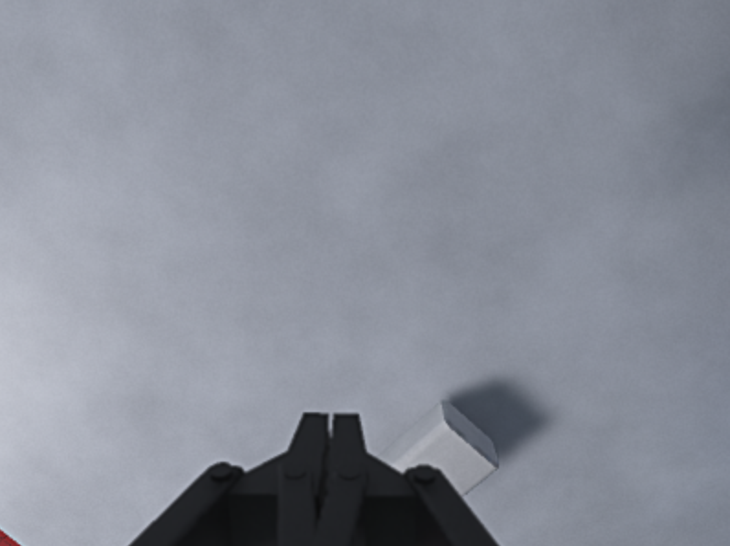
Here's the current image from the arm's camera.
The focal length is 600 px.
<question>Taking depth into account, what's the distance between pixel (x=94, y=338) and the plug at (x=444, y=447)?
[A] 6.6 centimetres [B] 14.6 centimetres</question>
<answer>B</answer>
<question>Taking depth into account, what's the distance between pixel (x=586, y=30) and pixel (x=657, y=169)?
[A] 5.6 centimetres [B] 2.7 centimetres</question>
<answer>A</answer>
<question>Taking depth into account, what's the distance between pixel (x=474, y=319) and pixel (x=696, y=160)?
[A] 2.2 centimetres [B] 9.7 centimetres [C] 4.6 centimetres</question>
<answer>B</answer>
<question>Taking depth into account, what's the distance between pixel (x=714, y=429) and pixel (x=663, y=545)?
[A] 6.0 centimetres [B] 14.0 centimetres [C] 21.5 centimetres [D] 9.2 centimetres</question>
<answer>A</answer>
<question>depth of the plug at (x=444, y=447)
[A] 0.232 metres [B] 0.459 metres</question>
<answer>A</answer>
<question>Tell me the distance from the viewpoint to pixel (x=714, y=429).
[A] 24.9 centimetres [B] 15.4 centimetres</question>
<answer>A</answer>
